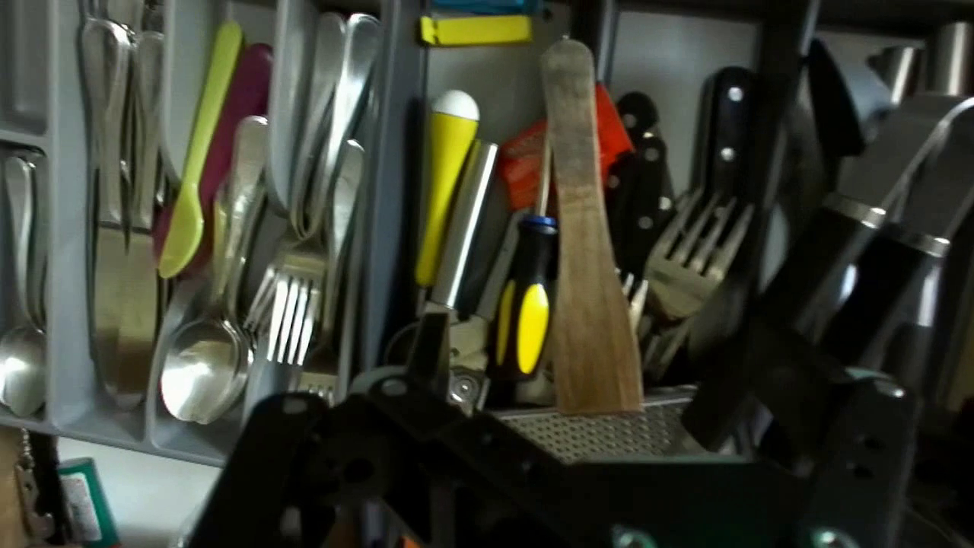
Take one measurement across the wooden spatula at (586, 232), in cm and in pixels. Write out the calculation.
Physical size: about 20.7 cm
Edge pixels: (572, 40), (600, 414)
Size in pixels = sqrt((600 - 572)^2 + (414 - 40)^2) = 375 px
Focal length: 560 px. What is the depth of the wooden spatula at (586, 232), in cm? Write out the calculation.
Distance from the camera = focal length * physical size / size in pixels = 560 * 20.7 / 375 = 30.9 cm
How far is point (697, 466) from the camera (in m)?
0.10
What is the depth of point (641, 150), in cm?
31.3
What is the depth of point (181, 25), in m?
0.32
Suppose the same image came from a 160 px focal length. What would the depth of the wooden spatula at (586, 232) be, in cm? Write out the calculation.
Distance from the camera = focal length * physical size / size in pixels = 160 * 20.7 / 375 = 8.8 cm
